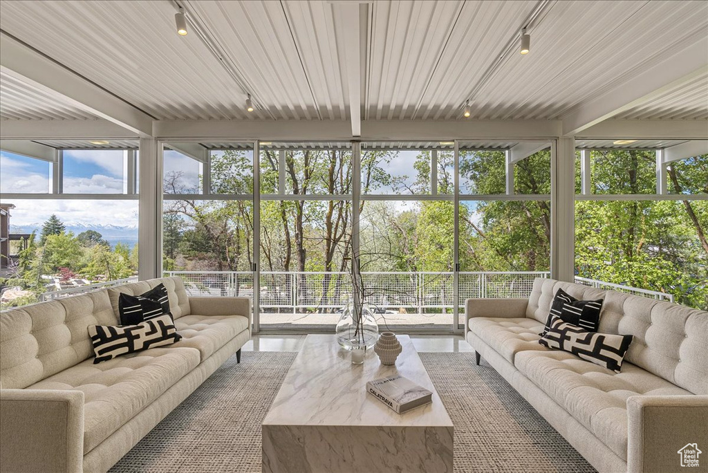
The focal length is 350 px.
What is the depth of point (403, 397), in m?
1.769
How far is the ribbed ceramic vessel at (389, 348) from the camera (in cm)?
222.3
